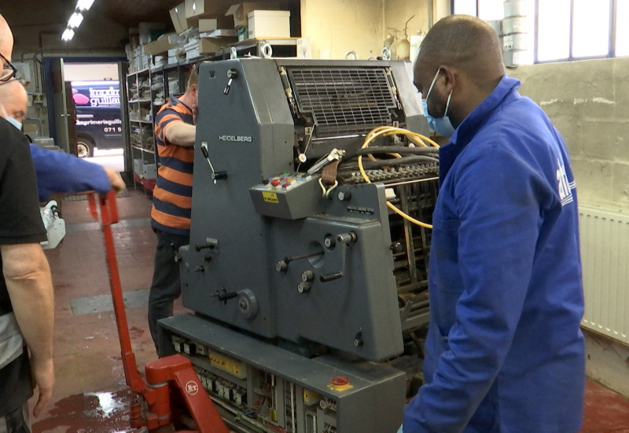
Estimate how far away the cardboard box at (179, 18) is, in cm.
783.6
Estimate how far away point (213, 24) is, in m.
6.88
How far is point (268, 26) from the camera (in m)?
5.59
